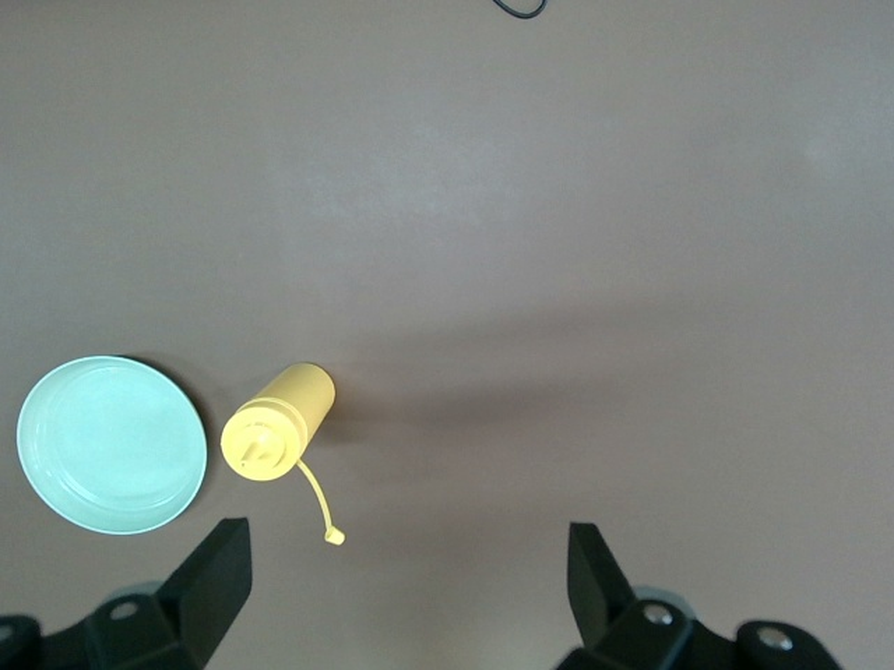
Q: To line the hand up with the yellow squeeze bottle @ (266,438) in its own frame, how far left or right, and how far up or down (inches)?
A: Left 5.1 in, then down 1.9 in.
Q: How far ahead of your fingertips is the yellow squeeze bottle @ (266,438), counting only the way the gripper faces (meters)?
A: Approx. 0.252 m.
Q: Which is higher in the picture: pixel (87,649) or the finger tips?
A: The finger tips.
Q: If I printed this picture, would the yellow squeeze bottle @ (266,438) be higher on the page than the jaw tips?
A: Yes.
